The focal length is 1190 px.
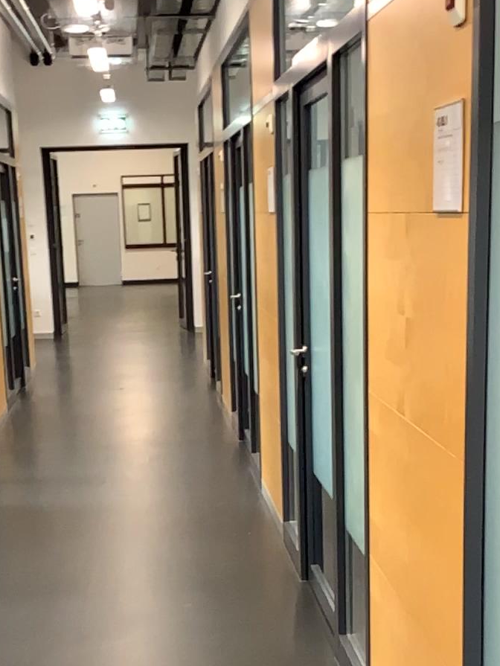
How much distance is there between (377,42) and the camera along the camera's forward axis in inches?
111

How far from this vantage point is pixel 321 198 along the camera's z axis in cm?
475

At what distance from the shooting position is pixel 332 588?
4800 mm

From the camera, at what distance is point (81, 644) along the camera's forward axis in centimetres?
435

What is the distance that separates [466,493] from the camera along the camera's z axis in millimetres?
2432

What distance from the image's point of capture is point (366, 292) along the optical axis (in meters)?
3.02
